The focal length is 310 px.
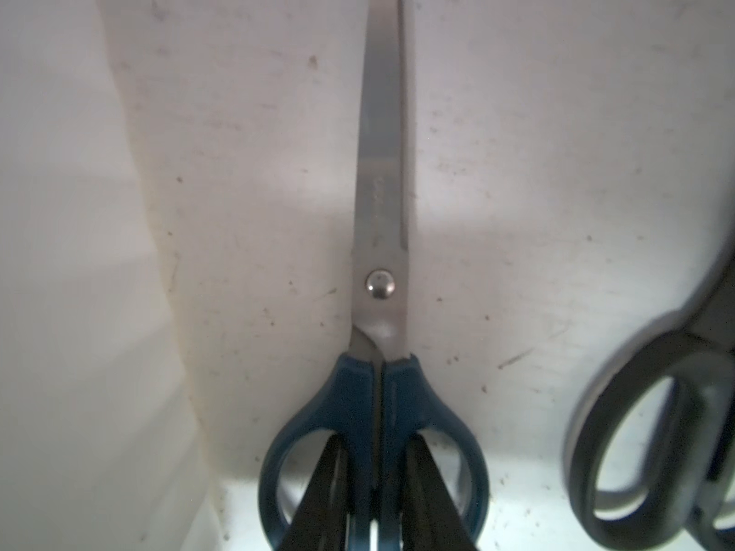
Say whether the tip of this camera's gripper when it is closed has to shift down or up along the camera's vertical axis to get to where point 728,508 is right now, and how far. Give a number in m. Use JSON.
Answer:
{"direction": "down", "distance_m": 0.020}

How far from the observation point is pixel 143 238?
0.257ft

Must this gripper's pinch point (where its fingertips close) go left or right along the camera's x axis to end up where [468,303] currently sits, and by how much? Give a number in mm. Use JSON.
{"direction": "right", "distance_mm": 26}

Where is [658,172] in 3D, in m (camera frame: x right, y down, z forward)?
(0.072, -0.024, 0.076)

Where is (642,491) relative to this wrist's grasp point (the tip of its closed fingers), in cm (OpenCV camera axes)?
(8.7, 1.4, 0.3)

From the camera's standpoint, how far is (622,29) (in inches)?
2.73

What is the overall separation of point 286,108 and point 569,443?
0.388 ft

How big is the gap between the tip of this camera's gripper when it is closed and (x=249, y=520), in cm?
4.5

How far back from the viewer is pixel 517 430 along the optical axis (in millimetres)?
92

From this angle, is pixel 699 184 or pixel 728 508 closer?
pixel 699 184

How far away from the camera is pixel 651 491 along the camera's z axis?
3.76 inches

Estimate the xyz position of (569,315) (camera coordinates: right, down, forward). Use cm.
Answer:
(5.6, 1.0, 8.4)

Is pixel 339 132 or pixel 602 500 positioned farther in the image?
pixel 602 500

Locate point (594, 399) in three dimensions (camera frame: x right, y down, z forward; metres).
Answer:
(0.067, 0.034, 0.091)

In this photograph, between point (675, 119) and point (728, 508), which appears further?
point (728, 508)

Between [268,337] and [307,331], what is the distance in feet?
0.036

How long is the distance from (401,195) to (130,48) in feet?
0.223

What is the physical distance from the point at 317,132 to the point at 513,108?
0.047 metres

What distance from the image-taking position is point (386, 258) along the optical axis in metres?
0.079

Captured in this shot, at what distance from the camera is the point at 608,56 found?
0.232 feet

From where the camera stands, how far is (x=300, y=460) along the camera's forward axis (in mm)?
93

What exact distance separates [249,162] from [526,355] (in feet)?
0.288

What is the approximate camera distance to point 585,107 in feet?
0.239

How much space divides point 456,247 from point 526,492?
78 mm

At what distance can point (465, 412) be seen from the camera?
0.091 metres
